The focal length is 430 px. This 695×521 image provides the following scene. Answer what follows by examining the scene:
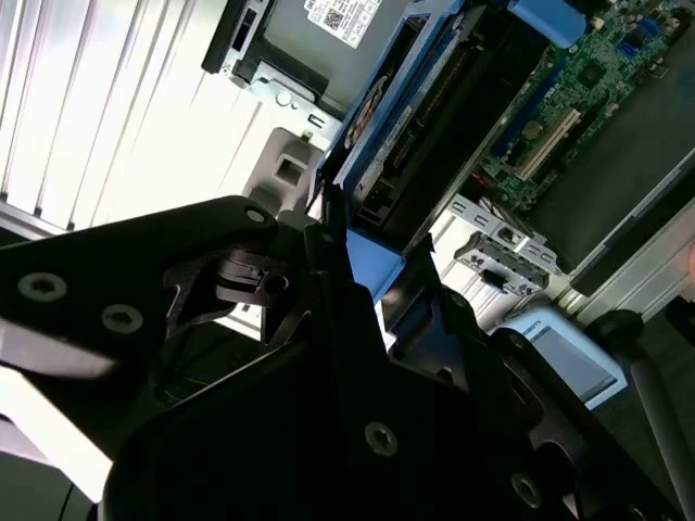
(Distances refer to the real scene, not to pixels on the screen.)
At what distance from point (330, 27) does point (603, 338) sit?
0.557m

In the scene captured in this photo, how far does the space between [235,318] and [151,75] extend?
1.048ft

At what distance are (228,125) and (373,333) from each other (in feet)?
1.432

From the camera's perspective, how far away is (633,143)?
388mm

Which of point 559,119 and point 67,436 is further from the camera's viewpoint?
point 559,119

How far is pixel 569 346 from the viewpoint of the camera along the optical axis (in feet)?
1.901

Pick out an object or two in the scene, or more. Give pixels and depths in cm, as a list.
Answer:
- disk (418, 121): 12.6 cm

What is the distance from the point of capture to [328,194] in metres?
0.143

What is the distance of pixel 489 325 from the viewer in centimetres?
60.1

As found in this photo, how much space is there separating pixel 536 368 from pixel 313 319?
0.063m

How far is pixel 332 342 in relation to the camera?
79mm

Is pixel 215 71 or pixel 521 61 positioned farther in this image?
pixel 215 71

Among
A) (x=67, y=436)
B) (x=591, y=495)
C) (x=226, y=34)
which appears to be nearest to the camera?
(x=67, y=436)

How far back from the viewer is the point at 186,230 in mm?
91

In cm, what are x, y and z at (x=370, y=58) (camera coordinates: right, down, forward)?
(1.7, -13.7, 29.2)

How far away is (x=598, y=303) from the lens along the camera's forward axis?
584 millimetres

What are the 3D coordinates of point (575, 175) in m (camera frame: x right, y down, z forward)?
(0.244, -0.088, 0.454)

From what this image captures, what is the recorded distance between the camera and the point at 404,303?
130 millimetres
